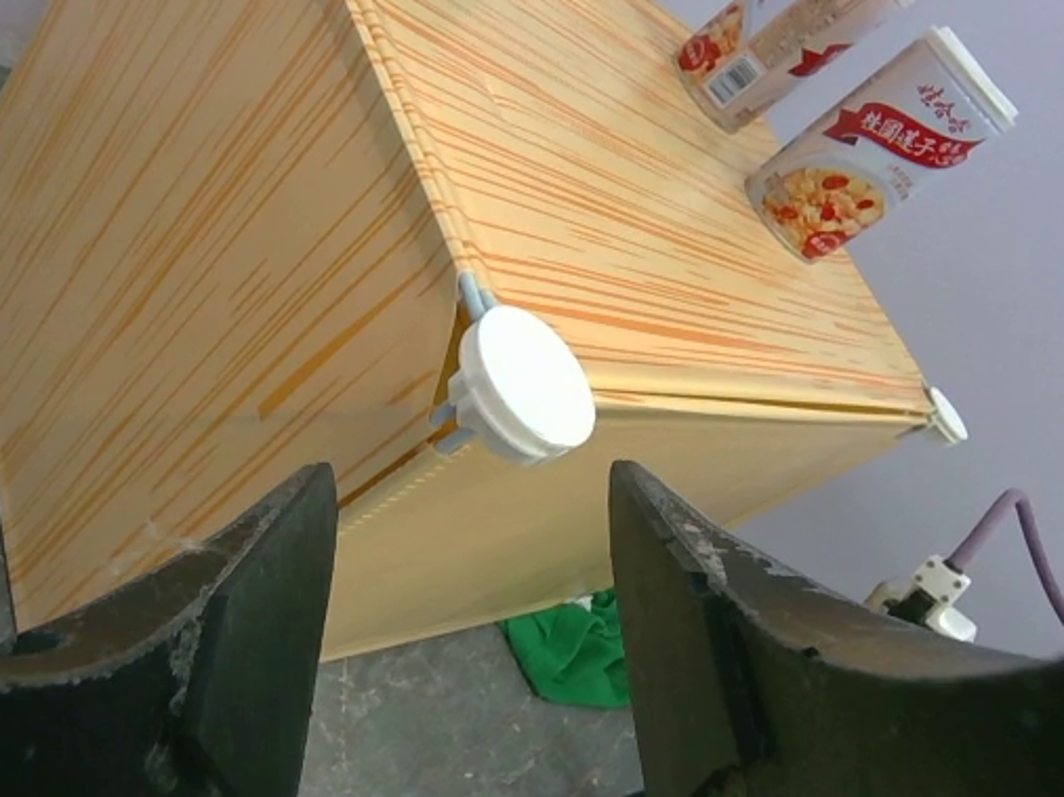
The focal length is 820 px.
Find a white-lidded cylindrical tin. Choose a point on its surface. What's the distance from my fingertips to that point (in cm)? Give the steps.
Where the fingertips would meet: pixel (469, 477), depth ≈ 14.9 cm
White-lidded cylindrical tin: pixel (928, 108), depth ≈ 40.2 cm
Ahead = object depth - fingertip depth = 40.2 - 14.9 = 25.3 cm
Right of the fingertips ≈ 22.3 cm
Down from the fingertips ≈ -14.9 cm
Distance = sqrt(ahead^2 + right^2 + down^2) = sqrt(25.3^2 + 22.3^2 + (-14.9)^2) = 36.9 cm
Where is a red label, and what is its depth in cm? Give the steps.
Position in the image: (877, 120)
Edge pixels: (840, 116), (965, 153)
Apparent span = sqrt((965 - 840)^2 + (153 - 116)^2) = 130 px
Actual span ≈ 6.3 cm
Depth = focal length * actual span / apparent span = 820 * 6.3 / 130 = 39.7 cm
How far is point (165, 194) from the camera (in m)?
0.297
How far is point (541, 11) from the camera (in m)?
0.368
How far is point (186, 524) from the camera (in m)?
0.277
